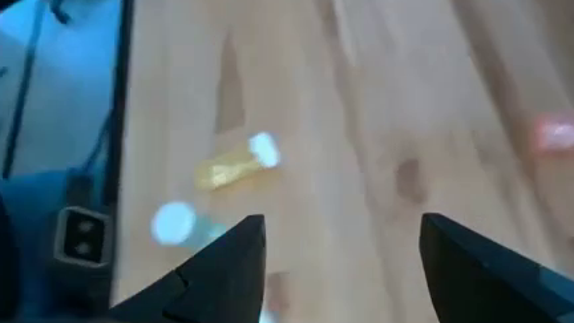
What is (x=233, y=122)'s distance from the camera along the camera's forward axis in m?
0.367

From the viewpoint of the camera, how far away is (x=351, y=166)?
302 mm

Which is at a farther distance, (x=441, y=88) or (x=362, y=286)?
(x=441, y=88)

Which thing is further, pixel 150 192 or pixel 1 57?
pixel 1 57

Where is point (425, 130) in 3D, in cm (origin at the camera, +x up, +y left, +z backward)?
(2.1, -9.5, -28.9)

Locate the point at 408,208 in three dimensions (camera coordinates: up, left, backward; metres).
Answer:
(-0.030, -0.078, -0.273)

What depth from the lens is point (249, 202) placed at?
1.079 ft

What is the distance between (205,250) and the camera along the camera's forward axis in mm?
85

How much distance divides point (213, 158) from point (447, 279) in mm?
288

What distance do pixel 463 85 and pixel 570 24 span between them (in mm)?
78

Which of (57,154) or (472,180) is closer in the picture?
(472,180)

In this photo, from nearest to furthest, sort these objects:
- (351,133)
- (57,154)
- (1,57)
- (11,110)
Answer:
(351,133) → (57,154) → (11,110) → (1,57)

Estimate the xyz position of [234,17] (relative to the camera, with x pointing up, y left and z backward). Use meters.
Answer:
(0.140, 0.050, -0.421)

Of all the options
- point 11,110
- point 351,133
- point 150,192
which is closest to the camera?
point 351,133

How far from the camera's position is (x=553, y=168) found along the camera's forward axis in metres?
0.244

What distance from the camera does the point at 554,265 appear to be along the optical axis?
8.90 inches

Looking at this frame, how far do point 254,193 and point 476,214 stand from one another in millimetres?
158

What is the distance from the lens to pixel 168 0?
0.479 m

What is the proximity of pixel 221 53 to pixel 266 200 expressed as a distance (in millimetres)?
162

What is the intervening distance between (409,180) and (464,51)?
0.103 meters

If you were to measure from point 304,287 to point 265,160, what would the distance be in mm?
96

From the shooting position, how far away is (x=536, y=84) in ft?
0.876

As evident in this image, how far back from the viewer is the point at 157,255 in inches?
13.67
